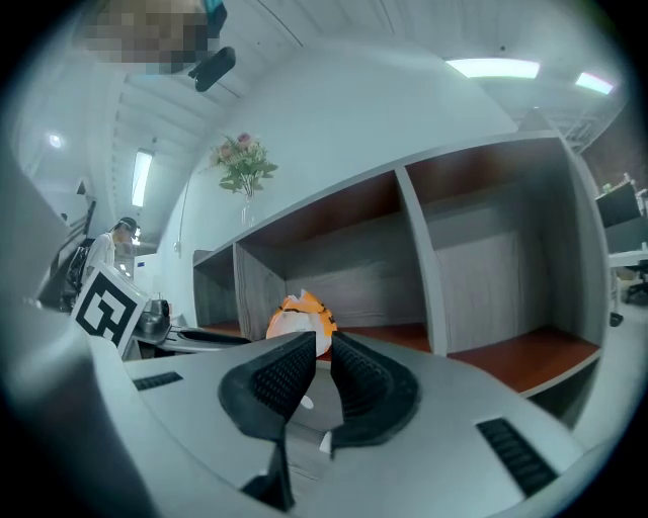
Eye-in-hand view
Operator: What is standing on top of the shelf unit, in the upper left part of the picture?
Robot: A vase of flowers.
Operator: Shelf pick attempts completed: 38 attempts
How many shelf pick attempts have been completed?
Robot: 38 attempts have been completed.
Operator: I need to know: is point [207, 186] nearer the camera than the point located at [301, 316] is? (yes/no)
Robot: No
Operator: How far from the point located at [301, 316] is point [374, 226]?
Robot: 20.3cm
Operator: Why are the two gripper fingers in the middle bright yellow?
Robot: The gripper fingers aren't yellow; they are black.
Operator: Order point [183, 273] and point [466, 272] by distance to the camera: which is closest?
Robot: Point [466, 272]
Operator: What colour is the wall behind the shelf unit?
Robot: The wall is white.
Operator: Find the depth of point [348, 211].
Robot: 23.5cm
